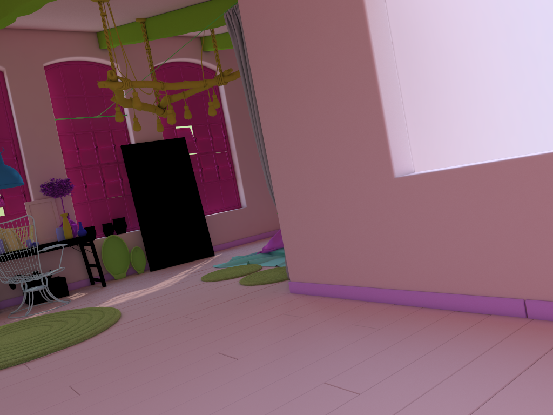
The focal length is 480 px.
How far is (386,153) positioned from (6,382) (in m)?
3.16

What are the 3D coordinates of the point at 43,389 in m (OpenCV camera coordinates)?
(-1.52, 1.15, 3.12)

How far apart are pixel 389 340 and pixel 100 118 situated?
6.98 metres

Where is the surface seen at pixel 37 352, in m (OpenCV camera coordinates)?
(-1.97, 1.15, 3.95)

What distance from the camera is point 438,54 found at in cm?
392

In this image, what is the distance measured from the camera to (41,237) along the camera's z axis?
728 cm

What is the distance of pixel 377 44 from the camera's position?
3.35 metres

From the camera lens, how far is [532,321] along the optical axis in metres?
2.71

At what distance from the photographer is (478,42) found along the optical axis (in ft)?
14.1

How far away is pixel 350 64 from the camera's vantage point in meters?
3.49

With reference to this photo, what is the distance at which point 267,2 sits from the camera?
4070 millimetres

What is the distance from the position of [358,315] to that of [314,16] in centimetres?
228

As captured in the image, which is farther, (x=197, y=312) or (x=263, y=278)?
(x=263, y=278)

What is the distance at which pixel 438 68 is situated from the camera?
3.90m

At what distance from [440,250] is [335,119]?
127cm

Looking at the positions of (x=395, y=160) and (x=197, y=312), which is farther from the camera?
(x=197, y=312)

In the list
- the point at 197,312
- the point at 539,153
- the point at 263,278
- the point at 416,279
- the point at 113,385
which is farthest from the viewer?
the point at 263,278

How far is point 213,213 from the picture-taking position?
30.9ft

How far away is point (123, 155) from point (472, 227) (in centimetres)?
657

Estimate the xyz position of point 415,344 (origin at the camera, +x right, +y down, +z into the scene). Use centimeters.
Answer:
(79, 74, 271)

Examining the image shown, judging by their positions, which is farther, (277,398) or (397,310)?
(397,310)

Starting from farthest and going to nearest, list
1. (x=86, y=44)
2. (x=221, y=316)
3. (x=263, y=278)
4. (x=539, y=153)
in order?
(x=86, y=44)
(x=263, y=278)
(x=221, y=316)
(x=539, y=153)

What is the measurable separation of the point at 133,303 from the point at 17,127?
3.81m
